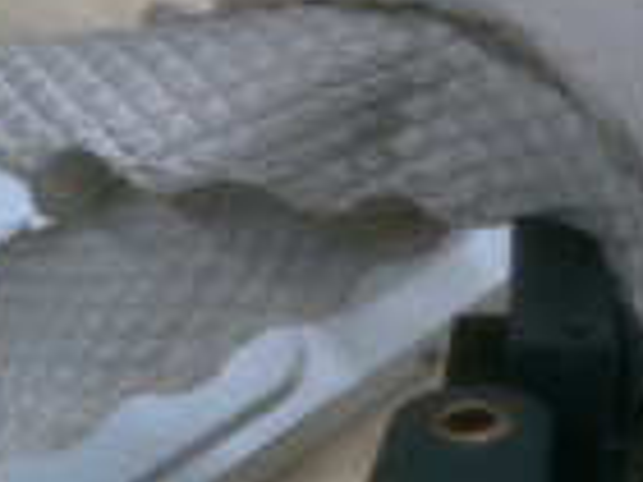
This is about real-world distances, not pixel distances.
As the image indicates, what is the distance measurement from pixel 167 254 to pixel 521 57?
0.046 m

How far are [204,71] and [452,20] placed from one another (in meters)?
0.024

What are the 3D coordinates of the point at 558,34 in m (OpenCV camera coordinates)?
(0.022, -0.019, 0.090)

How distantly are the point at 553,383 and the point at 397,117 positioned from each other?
31 millimetres

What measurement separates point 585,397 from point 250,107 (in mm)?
42

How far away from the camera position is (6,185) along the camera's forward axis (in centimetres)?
25.3

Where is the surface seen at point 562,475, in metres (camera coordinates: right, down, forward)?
(0.018, 0.018, 0.074)

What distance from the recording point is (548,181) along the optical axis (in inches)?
3.48

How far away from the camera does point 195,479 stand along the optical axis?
0.649ft

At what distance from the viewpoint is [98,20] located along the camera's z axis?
0.316 meters

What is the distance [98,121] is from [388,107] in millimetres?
27

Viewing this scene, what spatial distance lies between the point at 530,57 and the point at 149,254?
49 millimetres

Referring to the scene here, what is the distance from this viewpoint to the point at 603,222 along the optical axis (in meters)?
0.086

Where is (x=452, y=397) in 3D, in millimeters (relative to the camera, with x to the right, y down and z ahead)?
(10, 11, 72)

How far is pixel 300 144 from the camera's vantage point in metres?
0.095

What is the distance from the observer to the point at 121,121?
99 millimetres

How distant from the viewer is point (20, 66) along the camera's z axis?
10.5 centimetres

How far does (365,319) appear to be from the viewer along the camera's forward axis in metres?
0.221
